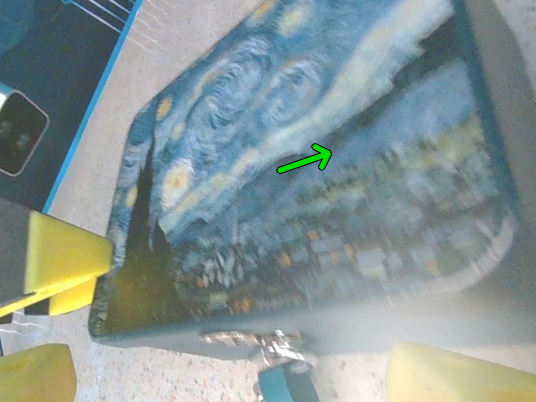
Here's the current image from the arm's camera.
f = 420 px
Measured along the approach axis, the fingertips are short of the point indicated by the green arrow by 35 millimeters.
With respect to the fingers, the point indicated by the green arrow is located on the right.
